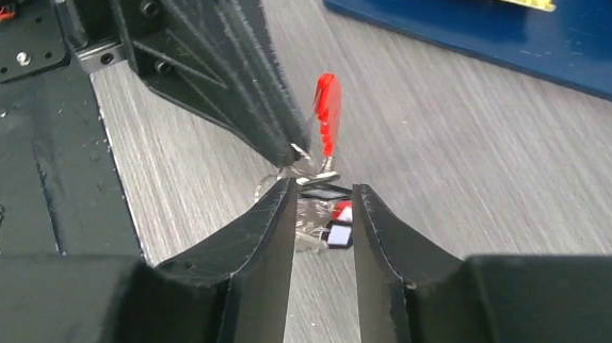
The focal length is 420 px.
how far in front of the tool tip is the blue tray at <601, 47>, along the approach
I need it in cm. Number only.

25.5

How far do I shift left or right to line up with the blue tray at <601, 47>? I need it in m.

right by 0.271

